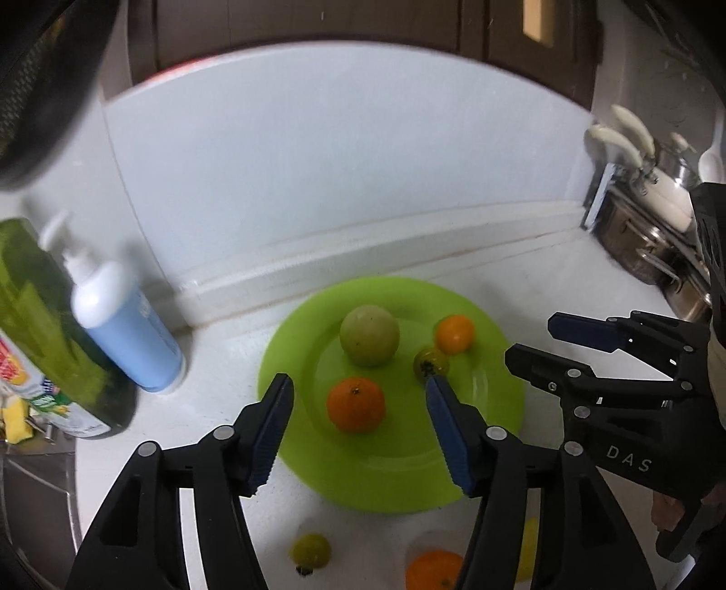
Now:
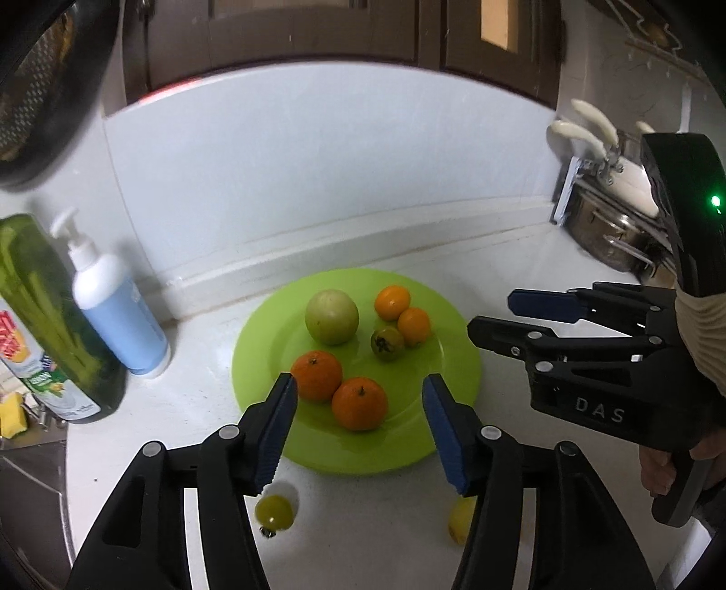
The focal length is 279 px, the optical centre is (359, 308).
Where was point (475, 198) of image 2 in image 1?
[513, 201]
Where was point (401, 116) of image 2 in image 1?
[446, 110]
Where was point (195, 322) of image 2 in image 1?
[213, 331]
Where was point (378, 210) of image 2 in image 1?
[416, 211]
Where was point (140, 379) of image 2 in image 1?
[152, 395]
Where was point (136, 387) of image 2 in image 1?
[149, 404]
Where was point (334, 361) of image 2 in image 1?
[376, 389]
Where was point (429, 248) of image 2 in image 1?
[466, 253]
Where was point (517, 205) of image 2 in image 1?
[552, 209]
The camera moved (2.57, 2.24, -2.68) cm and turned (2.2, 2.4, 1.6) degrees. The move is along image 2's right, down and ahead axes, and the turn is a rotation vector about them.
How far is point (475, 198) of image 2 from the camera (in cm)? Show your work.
Match in image 1: (513, 201)
Lens distortion: too large to triangulate
Depth by eye ≈ 39.3 cm
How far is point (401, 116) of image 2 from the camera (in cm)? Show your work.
Match in image 1: (446, 110)
Lens distortion: too large to triangulate
Depth by eye ≈ 26.1 cm
